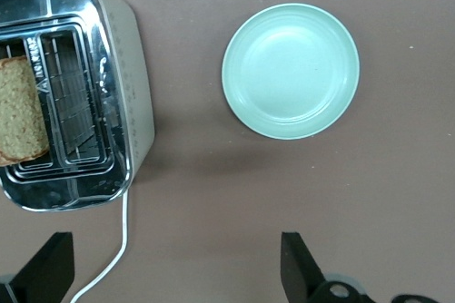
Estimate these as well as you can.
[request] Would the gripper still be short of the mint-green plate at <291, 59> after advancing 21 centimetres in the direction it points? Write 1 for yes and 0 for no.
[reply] 1
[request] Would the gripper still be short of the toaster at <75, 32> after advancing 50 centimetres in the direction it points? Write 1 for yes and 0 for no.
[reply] 0
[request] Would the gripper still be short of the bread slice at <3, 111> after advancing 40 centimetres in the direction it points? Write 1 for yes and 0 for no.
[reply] 0
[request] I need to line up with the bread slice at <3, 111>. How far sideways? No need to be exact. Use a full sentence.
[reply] Taken left-right from the claw, the bread slice at <3, 111> is located 7 inches to the left.
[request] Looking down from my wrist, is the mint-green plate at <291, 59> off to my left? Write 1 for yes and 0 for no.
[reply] 0
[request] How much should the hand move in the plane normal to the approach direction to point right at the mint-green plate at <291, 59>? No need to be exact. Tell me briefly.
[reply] It's 6 inches to the right and 4 inches up.
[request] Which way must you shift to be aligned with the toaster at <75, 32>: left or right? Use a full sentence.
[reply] Horizontally, the toaster at <75, 32> is offset from the gripper to the left.
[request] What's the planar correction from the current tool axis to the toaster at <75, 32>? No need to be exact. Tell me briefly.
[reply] Go 5 inches to the left and 5 inches up.
